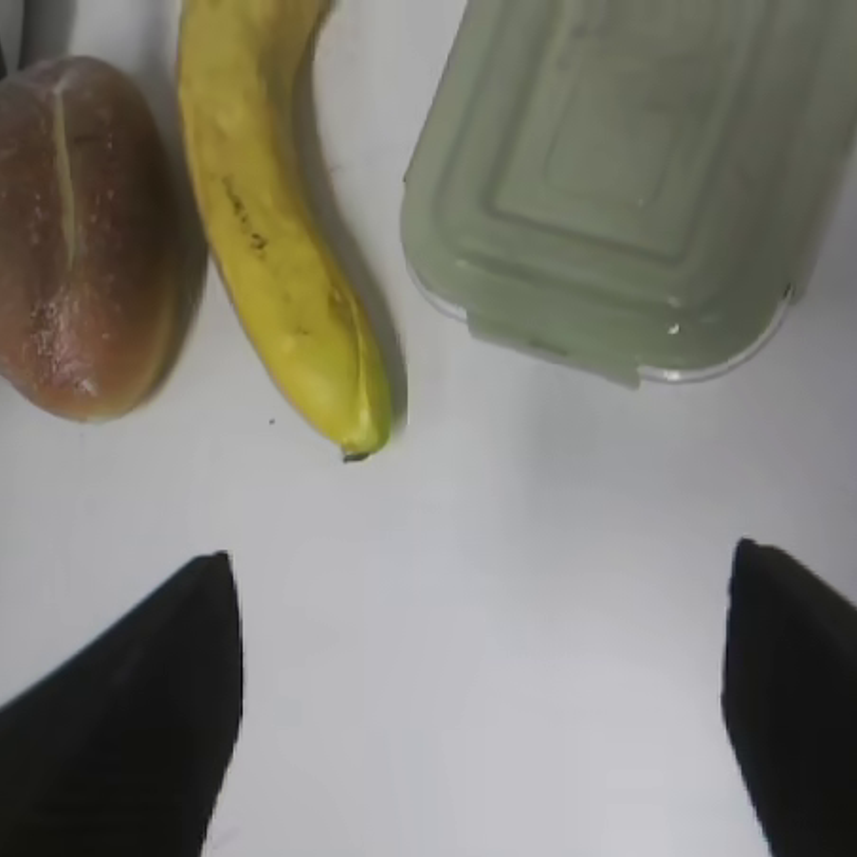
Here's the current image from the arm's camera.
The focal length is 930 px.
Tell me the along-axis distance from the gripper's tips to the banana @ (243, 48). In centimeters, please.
20.6 centimeters ahead.

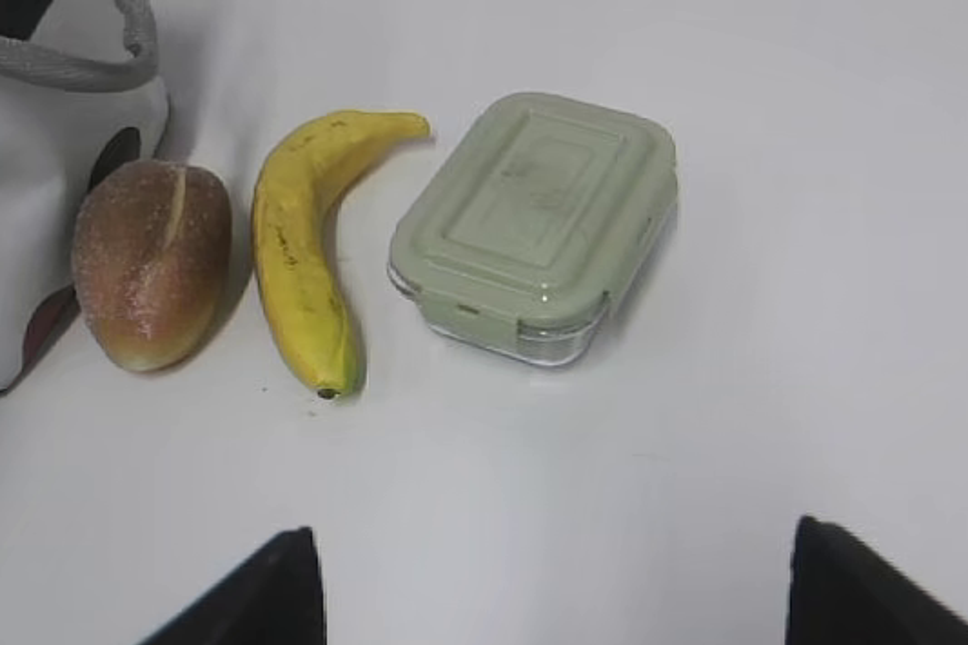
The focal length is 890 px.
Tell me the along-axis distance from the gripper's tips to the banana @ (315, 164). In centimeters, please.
37.0 centimeters ahead.

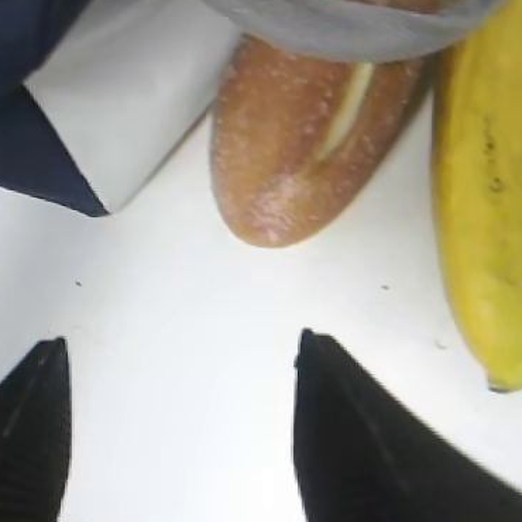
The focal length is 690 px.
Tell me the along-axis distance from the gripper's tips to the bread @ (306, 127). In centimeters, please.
11.6 centimeters ahead.

